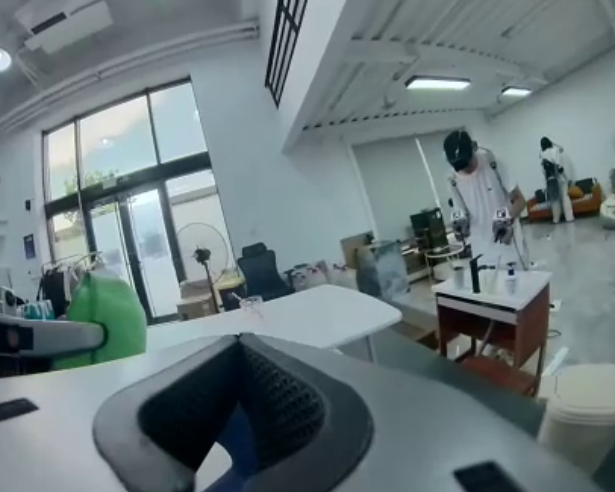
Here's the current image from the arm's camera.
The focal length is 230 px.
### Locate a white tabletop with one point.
(315,317)

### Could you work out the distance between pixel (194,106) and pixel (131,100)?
1.40 meters

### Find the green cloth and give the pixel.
(103,317)

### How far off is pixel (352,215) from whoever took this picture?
3.93 meters

